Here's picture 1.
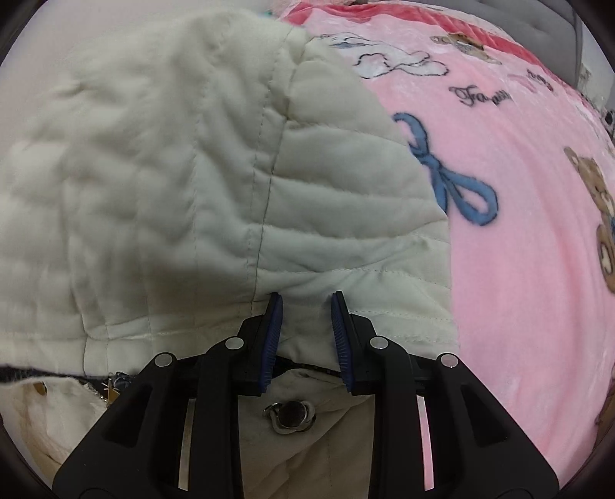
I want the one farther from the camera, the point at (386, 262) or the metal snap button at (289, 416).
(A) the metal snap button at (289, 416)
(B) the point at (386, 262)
(B)

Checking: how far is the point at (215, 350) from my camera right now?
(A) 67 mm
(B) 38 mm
(A)

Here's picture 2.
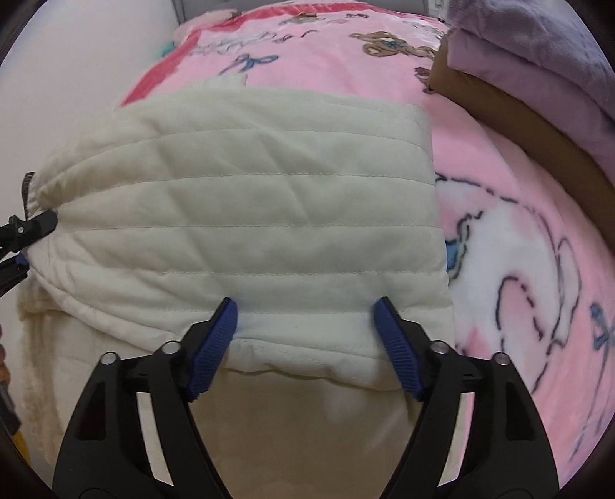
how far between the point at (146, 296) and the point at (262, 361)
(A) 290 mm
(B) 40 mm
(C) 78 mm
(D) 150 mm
(C)

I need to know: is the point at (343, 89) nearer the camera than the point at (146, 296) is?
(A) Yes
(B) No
(B)

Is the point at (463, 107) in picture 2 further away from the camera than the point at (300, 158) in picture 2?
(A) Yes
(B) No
(A)

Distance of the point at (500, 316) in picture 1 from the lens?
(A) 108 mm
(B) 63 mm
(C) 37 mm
(A)

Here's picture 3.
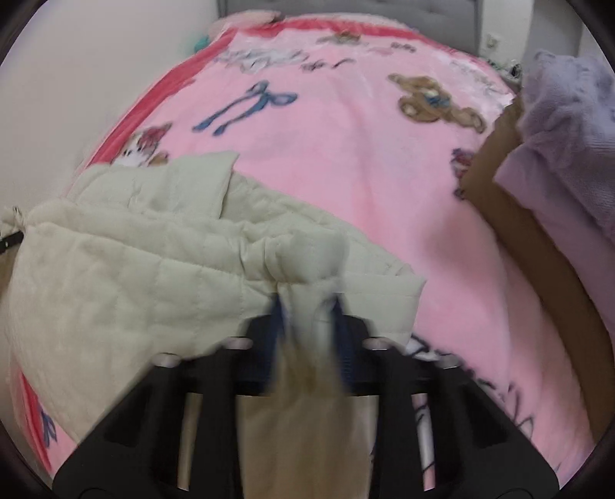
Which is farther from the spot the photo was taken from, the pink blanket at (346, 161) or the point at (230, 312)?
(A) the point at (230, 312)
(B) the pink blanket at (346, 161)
(B)

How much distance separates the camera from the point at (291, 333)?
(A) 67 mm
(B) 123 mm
(B)

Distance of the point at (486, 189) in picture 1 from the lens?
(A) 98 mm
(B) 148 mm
(B)

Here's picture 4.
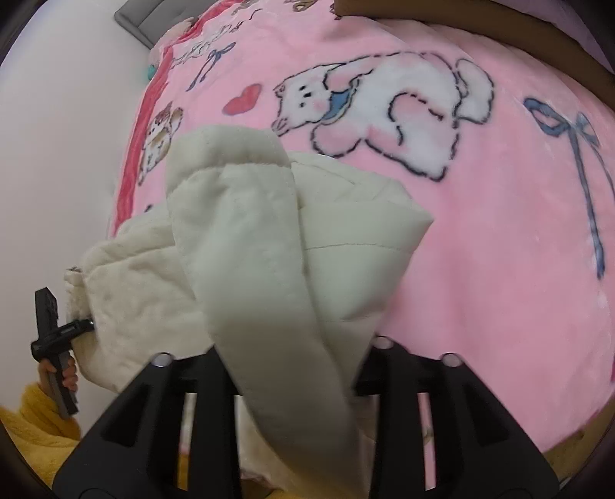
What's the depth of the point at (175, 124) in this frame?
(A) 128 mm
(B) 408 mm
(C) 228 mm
(B)

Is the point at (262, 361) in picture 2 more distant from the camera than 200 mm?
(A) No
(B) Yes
(A)

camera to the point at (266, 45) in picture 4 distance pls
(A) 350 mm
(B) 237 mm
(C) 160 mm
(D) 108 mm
(A)

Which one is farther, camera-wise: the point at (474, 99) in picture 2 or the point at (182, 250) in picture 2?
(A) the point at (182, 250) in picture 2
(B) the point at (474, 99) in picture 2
(B)

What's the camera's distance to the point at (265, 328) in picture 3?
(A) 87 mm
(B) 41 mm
(A)

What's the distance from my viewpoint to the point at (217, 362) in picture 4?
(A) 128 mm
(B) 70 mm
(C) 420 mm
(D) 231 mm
(B)

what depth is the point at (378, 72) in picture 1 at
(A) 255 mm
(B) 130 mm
(A)

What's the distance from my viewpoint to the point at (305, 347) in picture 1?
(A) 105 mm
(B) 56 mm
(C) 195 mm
(A)

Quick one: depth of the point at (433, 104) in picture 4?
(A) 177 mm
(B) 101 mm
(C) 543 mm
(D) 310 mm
(A)

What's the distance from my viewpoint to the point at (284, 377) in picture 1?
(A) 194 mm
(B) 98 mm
(B)

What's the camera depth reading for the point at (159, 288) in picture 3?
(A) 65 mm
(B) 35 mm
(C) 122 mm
(C)

